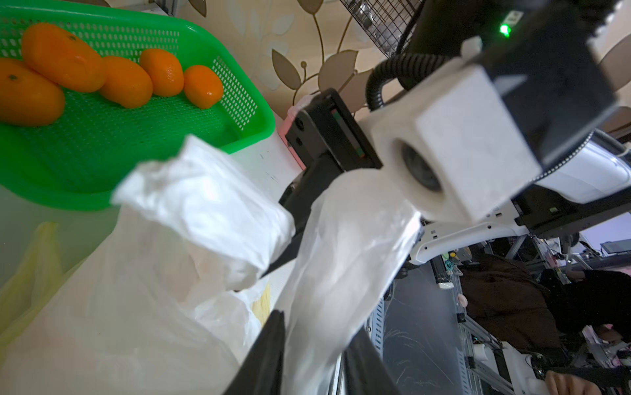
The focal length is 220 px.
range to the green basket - 12 in.
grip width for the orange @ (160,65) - 2 in.
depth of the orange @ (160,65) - 15 in.
